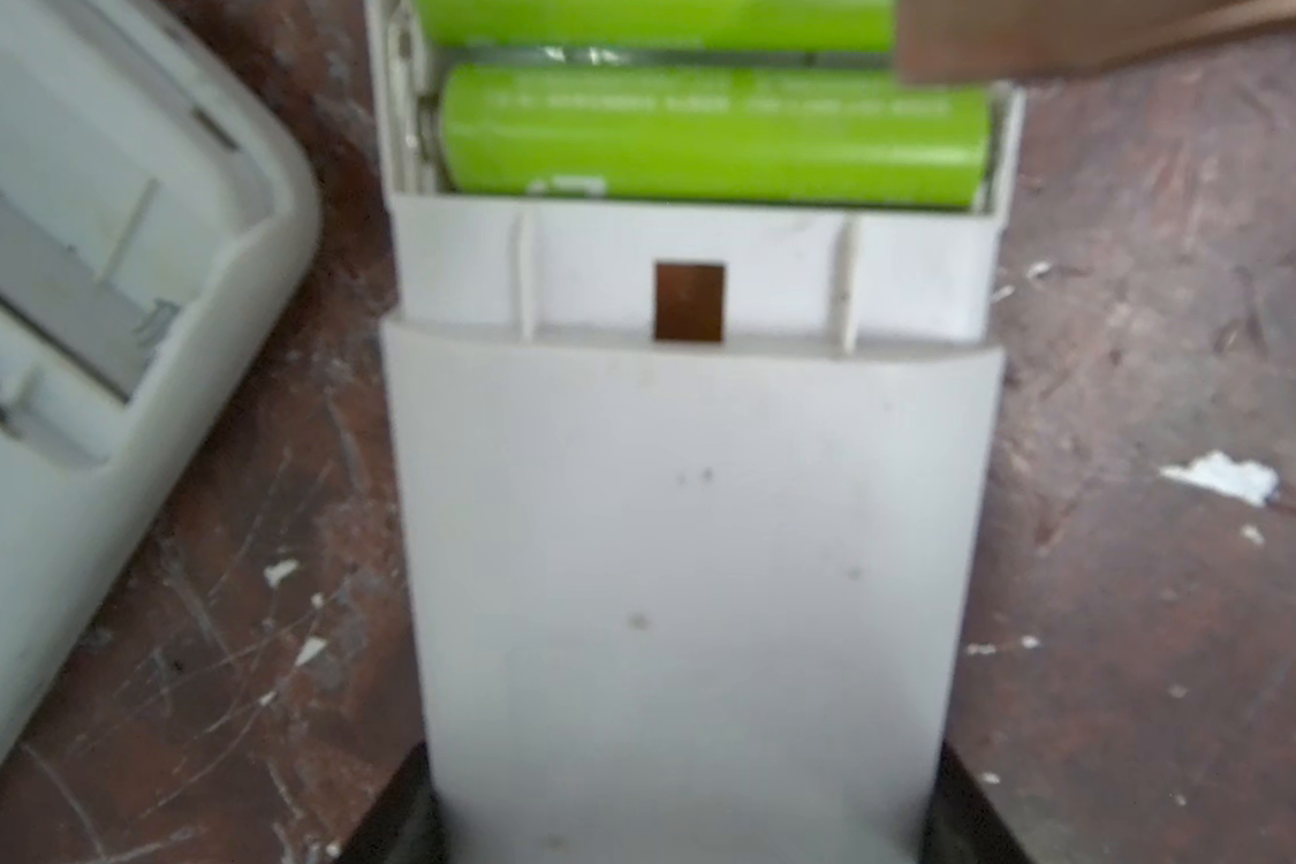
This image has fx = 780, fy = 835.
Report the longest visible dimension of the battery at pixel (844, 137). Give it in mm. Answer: 44 mm
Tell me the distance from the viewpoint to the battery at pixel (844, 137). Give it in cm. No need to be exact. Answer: 6 cm
